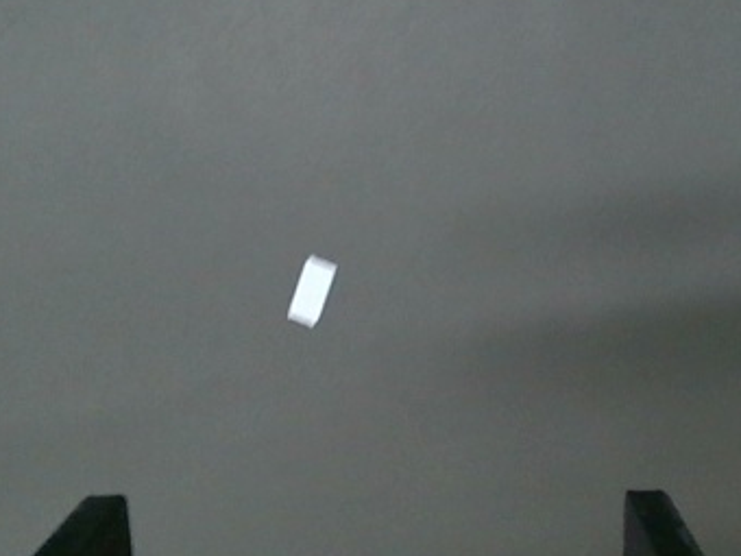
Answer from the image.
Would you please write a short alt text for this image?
A small white block on a plain grey surface, seen between two dark gripper fingers.
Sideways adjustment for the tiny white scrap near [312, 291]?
Left 57mm.
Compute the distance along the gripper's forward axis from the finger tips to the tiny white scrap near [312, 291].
332mm.
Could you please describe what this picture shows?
A small white rectangular object lies on a plain grey surface, with the dark tips of two gripper fingers visible at the bottom corners.
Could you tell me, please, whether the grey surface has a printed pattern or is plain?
Plain, with soft shadows
